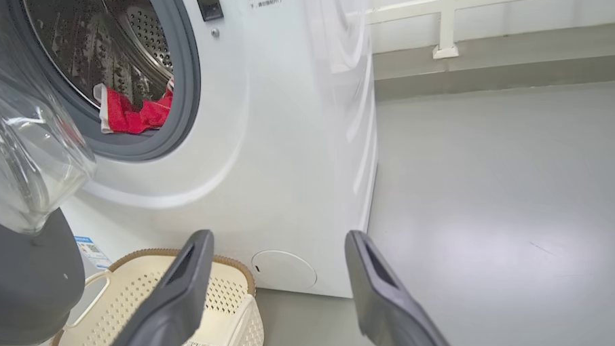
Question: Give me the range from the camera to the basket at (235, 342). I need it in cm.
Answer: The camera is 38.3 centimeters from the basket at (235, 342).

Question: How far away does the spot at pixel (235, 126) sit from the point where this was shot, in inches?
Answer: Estimated at 16.1 inches.

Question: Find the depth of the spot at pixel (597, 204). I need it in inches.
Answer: About 26.1 inches.

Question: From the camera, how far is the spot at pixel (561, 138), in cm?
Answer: Close to 85.0 centimeters.

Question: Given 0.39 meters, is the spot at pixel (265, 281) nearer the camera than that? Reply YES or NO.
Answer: NO

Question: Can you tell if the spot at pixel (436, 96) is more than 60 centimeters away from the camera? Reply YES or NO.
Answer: YES

